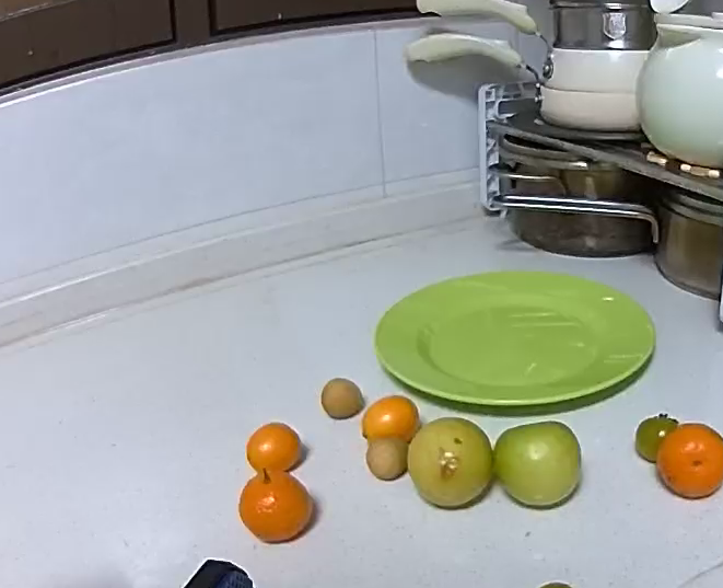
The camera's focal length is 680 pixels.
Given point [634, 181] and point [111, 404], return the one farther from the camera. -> Point [634, 181]
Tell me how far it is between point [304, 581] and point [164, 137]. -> 52.0 centimetres
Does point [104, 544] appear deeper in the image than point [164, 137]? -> No
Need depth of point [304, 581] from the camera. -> 33.5 centimetres
